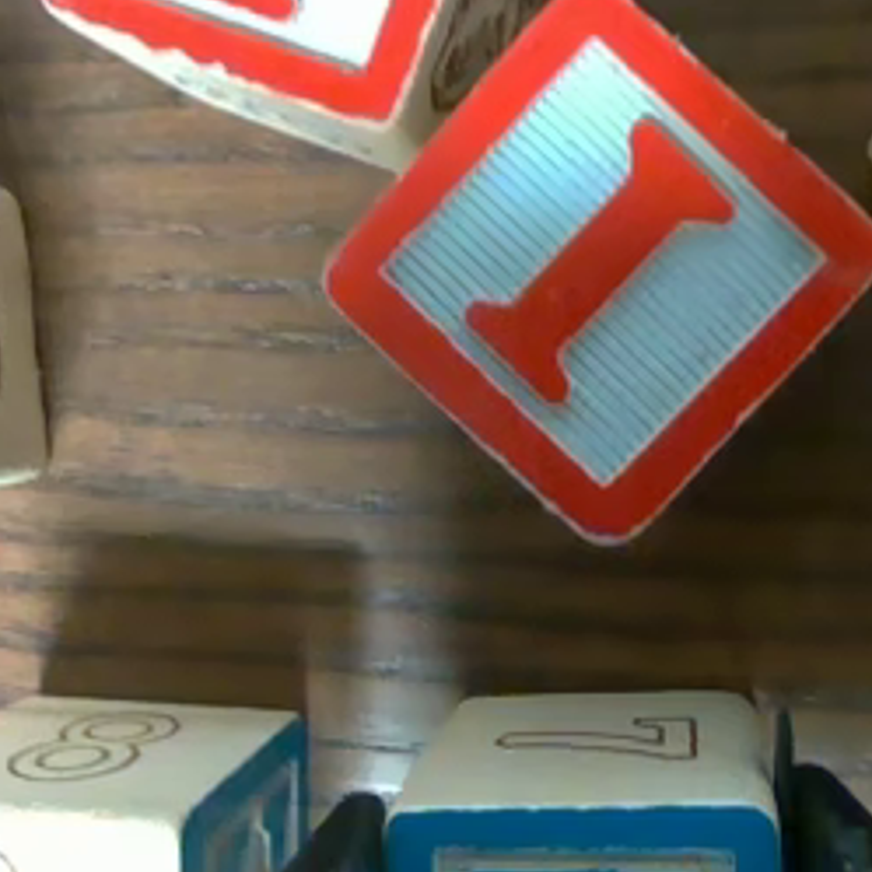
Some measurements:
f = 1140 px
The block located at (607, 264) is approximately 3.0 centimetres in width.
